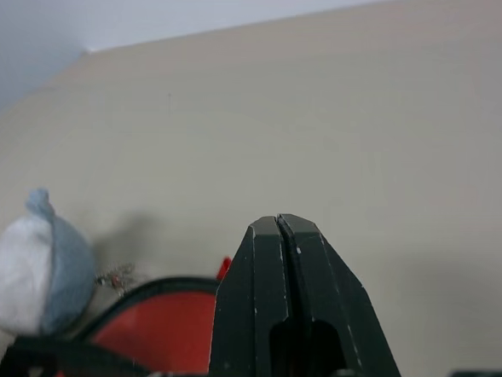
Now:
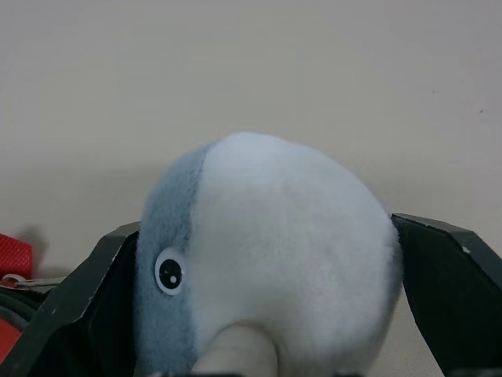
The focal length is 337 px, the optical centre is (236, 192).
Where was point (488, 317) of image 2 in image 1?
on the gripper
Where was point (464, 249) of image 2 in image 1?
on the gripper
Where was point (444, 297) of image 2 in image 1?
on the gripper
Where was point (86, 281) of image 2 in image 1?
on the gripper
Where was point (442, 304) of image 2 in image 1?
on the gripper
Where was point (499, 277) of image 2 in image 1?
on the gripper
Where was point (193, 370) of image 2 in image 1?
on the gripper
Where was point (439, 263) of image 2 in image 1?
on the gripper
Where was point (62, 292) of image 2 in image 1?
on the gripper
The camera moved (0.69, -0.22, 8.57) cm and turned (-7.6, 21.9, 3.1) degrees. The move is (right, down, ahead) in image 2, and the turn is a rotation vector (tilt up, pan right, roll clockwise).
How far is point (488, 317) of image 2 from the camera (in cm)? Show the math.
In image 1: it moves with the camera, so can't triangulate
Depth by eye ≈ 6.3 cm
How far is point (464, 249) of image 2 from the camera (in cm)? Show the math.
In image 1: it moves with the camera, so can't triangulate
Depth by eye ≈ 7.0 cm
